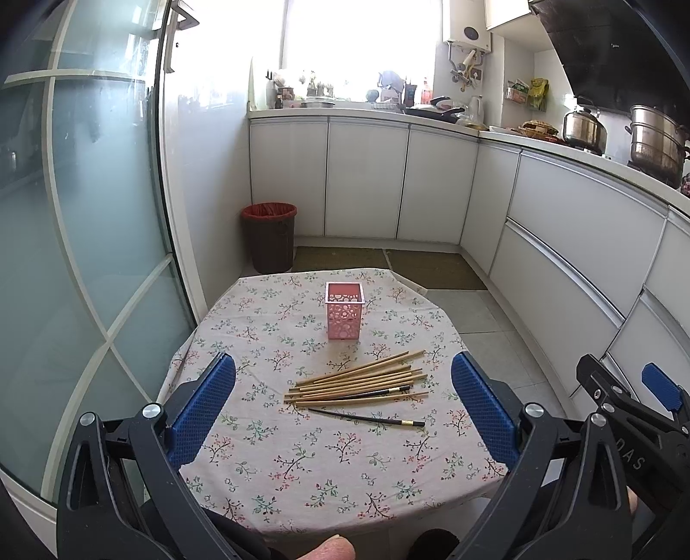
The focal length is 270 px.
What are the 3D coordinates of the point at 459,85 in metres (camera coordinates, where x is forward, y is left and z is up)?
(1.389, -0.822, 1.406)

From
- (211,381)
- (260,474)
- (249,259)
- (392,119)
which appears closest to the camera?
(211,381)

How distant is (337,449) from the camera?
0.350 m

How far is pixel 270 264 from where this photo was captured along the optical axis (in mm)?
1233

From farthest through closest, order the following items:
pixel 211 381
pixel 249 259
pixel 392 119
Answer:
1. pixel 249 259
2. pixel 392 119
3. pixel 211 381

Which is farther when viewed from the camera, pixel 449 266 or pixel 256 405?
pixel 449 266

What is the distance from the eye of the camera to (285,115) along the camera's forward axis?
1071mm

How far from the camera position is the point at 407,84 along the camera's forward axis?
1.409 meters

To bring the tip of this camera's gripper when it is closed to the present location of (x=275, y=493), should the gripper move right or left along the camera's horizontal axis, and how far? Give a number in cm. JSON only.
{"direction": "left", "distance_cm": 9.8}

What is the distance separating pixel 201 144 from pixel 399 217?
1.049 meters

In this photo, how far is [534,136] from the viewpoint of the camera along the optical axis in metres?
1.020

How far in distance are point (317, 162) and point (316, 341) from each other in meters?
0.991

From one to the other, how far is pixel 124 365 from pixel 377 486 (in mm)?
421

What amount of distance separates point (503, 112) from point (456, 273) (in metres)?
1.127

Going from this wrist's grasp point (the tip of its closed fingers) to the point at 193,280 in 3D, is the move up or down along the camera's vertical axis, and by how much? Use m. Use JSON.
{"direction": "up", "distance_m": 0.038}

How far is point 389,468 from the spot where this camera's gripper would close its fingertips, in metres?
0.318

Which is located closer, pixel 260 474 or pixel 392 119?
pixel 260 474

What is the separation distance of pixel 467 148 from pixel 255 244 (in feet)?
3.917

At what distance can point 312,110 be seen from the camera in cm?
107.0

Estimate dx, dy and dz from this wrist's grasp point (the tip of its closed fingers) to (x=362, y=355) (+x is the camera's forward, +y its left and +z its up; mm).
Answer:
(395, -34, -114)

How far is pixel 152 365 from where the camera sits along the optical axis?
38.0 cm

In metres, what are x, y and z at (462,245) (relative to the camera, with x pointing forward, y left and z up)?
(1.466, -0.693, 0.215)

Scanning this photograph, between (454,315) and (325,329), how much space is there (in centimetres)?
69.6

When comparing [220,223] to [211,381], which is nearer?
[211,381]

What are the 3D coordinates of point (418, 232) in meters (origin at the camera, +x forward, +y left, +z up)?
(1.459, -0.414, 0.282)

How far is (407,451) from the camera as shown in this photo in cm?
34.6

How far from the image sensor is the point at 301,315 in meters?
0.620
